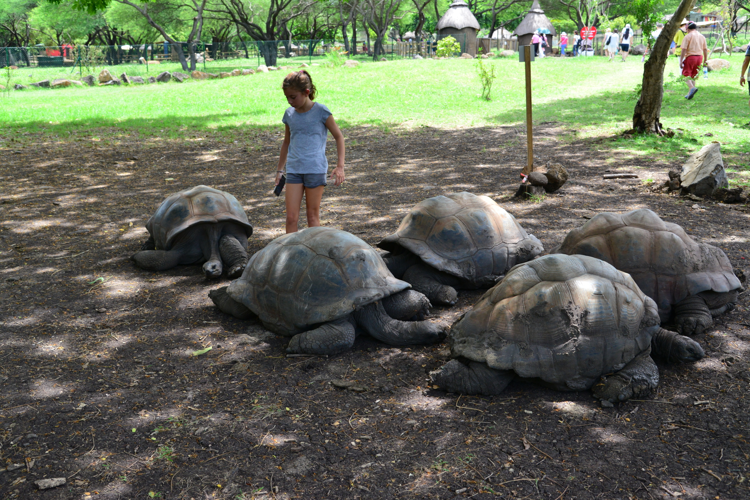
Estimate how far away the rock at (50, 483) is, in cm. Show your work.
Edge pixels: (35, 484), (66, 479)
Real span ~ 15.3 cm
Apparent span = sqrt((66 - 35)**2 + (484 - 479)**2) = 31 px
Focal length ~ 540 px
Distance from the camera = focal length * real span / apparent span = 540 * 15.3 / 31 = 266.5 cm
